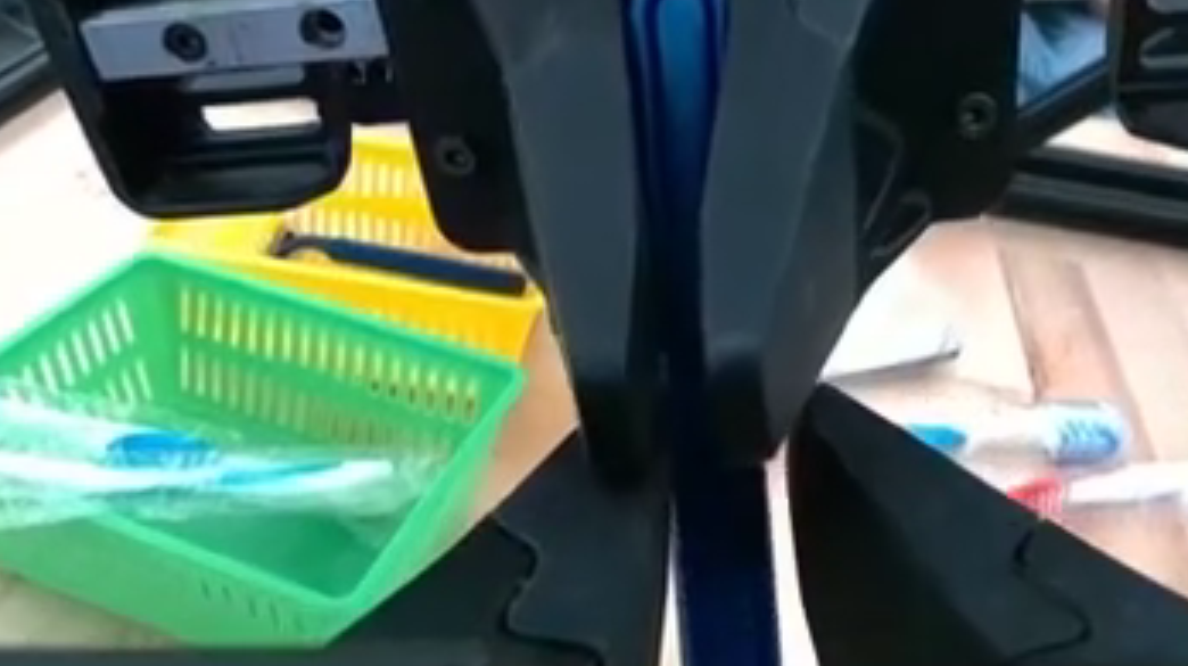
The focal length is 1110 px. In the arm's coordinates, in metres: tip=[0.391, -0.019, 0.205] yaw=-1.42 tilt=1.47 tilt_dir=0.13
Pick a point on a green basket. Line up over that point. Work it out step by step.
Green basket: at (271, 363)
Where the gripper would land: (736, 441)
Gap right in the image ≈ -0.117 m
Gap up in the image ≈ 0.243 m
Image right, in the arm's axes = (cos(yaw), sin(yaw)) = (cos(-1.42), sin(-1.42)) = (0.150, -0.989)
Image up, in the arm's axes = (-sin(yaw), cos(yaw)) = (0.989, 0.150)
Move = gap right · image right + gap up · image up = -0.117 · (0.150, -0.989) + 0.243 · (0.989, 0.150) = (0.223, 0.152) m
New position = tip + move = (0.391, -0.019) + (0.223, 0.152) = (0.614, 0.133) m
Length of the move = √(0.223² + 0.152²) = 0.270 m
Lined up before moving (within 0.02 m)? 0.270 ≥ 0.02, so no
